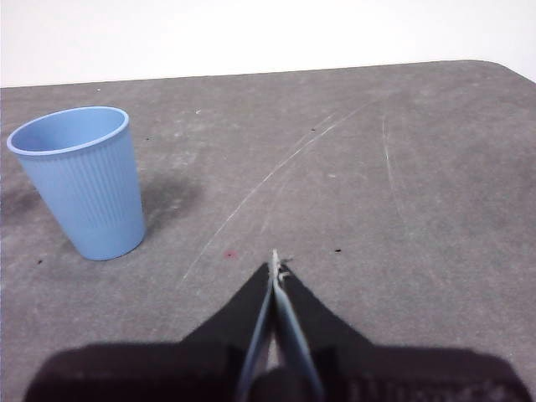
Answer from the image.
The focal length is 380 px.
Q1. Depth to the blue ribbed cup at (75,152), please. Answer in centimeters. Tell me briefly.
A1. The distance from the camera to the blue ribbed cup at (75,152) is 25.5 centimeters.

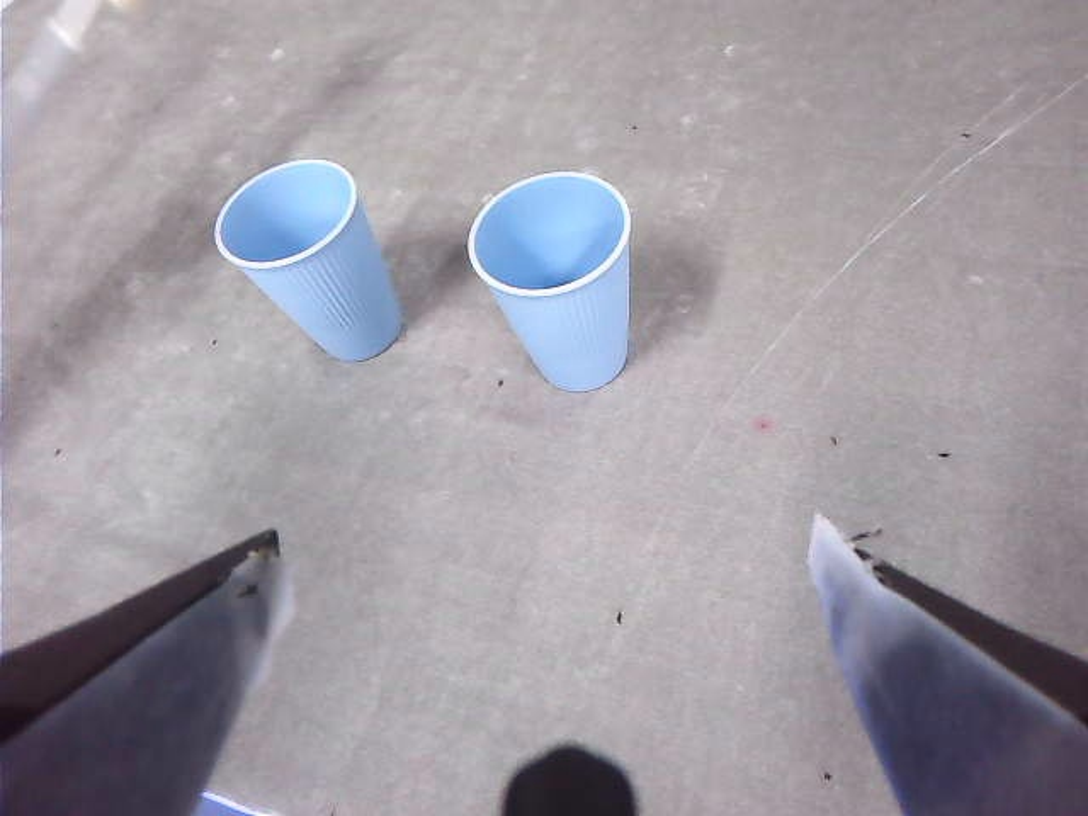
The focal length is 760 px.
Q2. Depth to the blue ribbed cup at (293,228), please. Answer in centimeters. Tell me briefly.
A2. The distance from the camera to the blue ribbed cup at (293,228) is 46.8 centimeters.

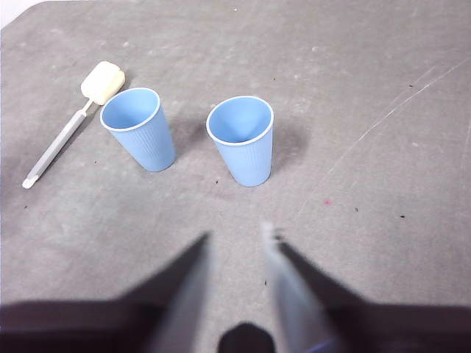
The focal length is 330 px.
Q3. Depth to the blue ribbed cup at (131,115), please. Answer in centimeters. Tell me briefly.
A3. The distance from the camera to the blue ribbed cup at (131,115) is 48.3 centimeters.

